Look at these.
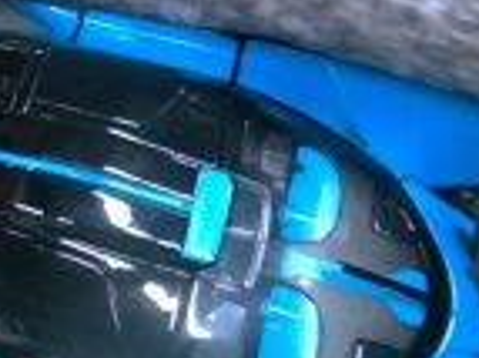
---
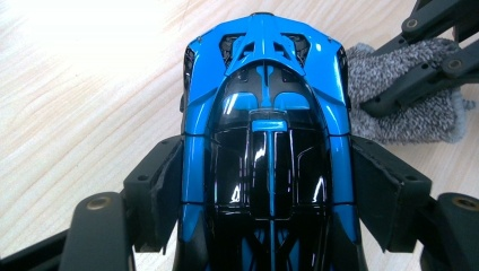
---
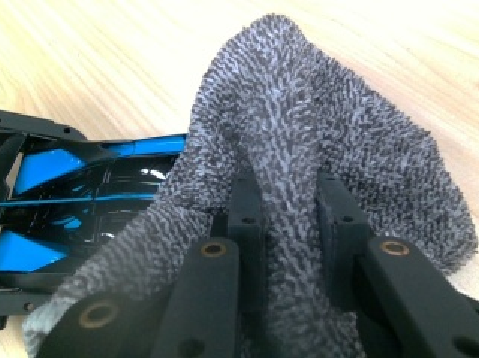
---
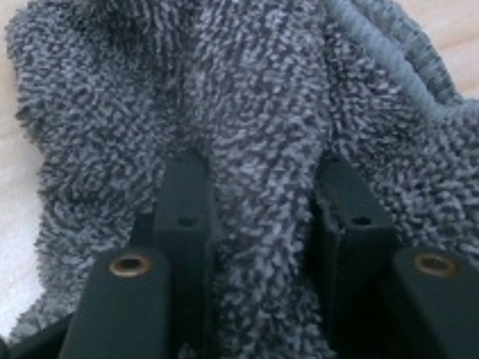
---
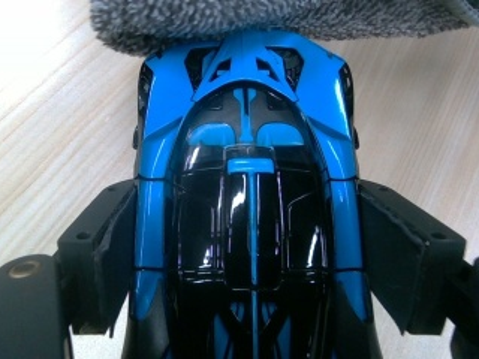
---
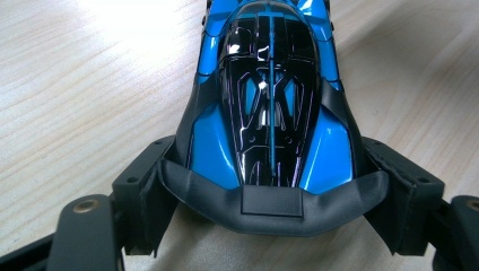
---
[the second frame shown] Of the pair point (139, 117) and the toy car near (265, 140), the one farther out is point (139, 117).
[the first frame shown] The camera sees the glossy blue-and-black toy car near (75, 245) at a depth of 8.7cm.
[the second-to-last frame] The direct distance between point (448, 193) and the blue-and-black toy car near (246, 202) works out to 15.5cm.
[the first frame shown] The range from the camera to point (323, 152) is 10.7cm.
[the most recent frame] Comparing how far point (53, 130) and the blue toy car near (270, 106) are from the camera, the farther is point (53, 130).
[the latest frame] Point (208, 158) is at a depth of 7.4cm.
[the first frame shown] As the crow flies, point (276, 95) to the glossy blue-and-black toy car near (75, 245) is 3.8cm.
